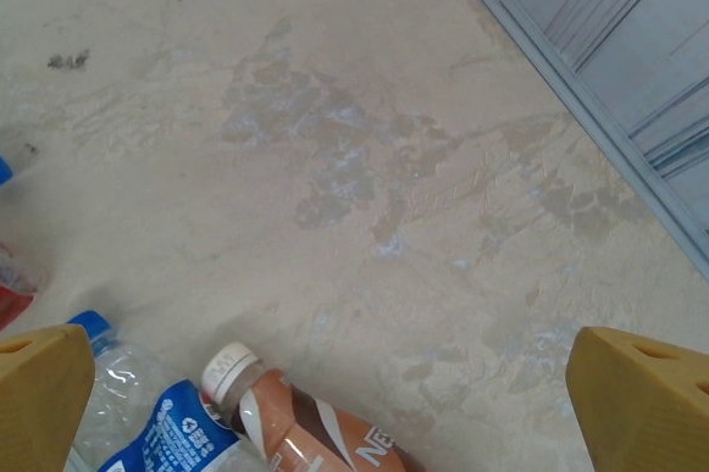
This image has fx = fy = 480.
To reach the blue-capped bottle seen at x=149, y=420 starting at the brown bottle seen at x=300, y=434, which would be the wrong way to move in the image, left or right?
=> right
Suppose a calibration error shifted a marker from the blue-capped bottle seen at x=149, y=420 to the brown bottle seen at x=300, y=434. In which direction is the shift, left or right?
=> right
